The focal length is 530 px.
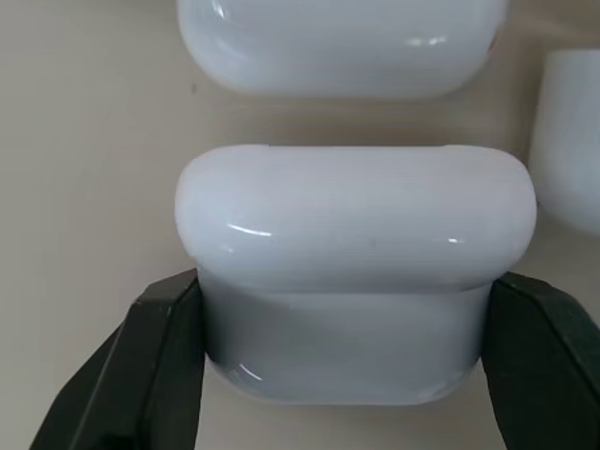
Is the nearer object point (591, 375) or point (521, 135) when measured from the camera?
point (591, 375)

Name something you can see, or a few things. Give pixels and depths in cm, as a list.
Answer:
- white case [354,254]: 7.4 cm

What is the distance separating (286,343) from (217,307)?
13 mm

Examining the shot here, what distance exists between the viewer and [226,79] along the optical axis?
7.3 cm

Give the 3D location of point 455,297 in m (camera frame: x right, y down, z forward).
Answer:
(0.024, 0.011, 0.082)

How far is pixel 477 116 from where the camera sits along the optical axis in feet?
0.295

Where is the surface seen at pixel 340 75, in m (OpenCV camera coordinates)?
(0.005, -0.020, 0.071)

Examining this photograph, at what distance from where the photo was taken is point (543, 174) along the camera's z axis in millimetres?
78

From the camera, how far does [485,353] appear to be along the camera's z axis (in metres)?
0.090

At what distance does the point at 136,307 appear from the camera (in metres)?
0.078

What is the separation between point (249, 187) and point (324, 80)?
0.058 feet

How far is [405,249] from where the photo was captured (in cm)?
7.3

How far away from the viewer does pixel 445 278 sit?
0.249ft

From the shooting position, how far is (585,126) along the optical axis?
75mm

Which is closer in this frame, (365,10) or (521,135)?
(365,10)

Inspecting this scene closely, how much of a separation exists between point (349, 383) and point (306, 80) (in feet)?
0.161

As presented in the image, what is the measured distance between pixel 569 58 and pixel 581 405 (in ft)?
0.157
